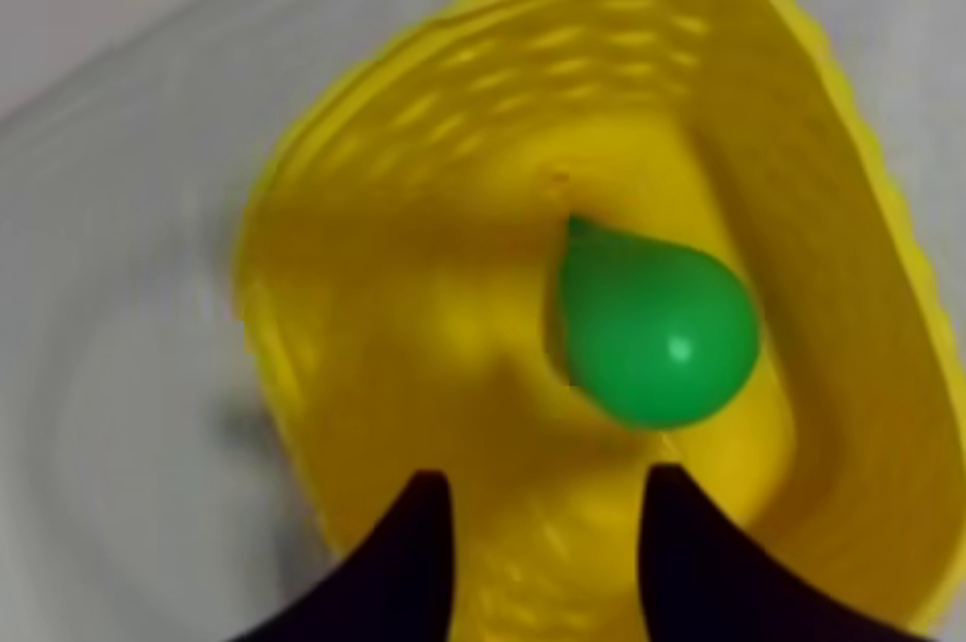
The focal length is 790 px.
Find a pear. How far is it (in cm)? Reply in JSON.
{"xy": [653, 324], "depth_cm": 24.7}
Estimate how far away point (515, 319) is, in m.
0.33
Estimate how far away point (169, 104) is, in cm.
38.6
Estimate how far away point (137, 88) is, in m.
0.39
